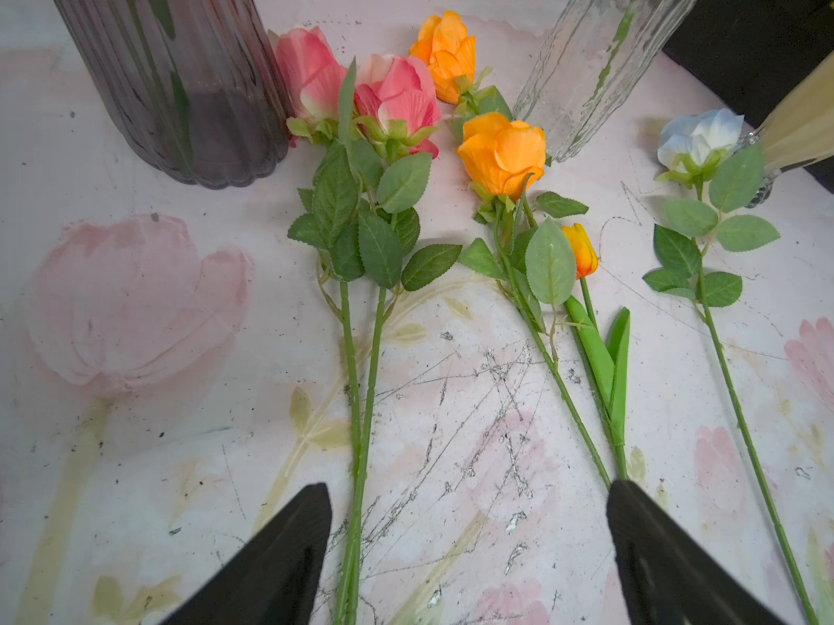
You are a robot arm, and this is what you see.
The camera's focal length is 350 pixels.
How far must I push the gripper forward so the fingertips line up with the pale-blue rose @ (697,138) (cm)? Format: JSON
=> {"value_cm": 32.0}
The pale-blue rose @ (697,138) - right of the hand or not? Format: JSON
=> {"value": true}
